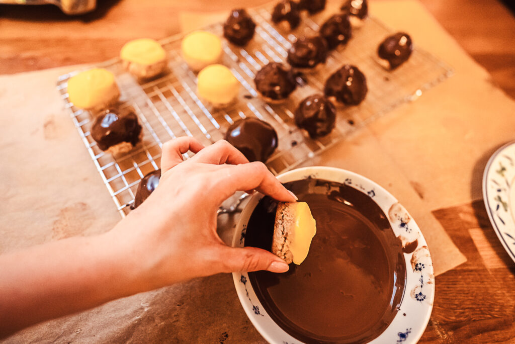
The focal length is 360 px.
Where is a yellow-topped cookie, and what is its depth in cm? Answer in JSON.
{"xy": [93, 89], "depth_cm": 34.0}
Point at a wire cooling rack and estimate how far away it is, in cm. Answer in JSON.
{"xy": [211, 125], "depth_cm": 36.2}
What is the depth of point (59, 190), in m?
0.320
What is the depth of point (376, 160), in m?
0.358
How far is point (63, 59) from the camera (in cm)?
39.8
